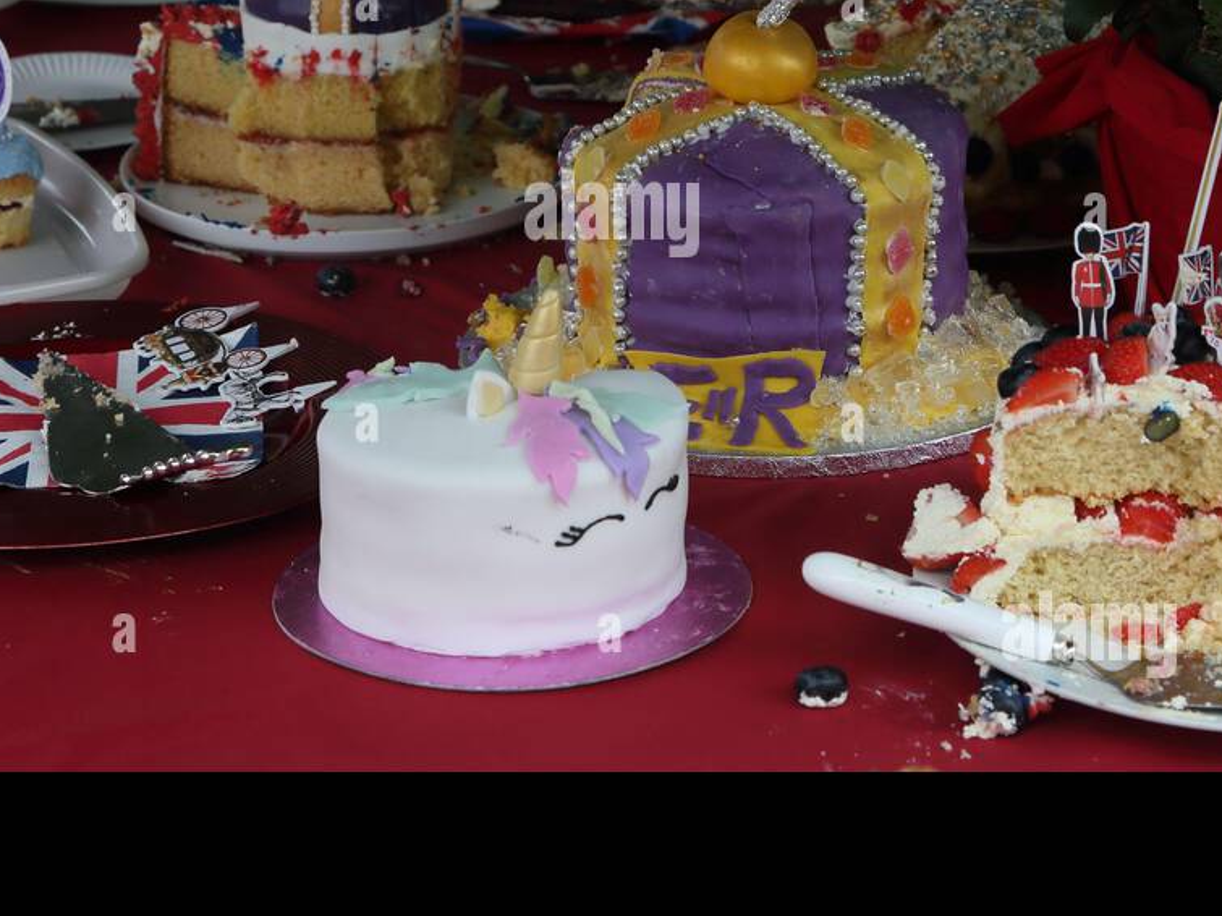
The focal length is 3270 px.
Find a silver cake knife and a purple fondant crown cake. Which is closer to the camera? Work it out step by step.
Silver cake knife: pixel (1137, 678), depth ≈ 136.0 cm
Purple fondant crown cake: pixel (764, 241), depth ≈ 157.3 cm
Depths: 136.0 < 157.3
Closer: silver cake knife
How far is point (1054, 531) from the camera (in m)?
1.43
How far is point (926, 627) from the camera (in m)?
1.42
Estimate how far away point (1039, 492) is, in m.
1.43
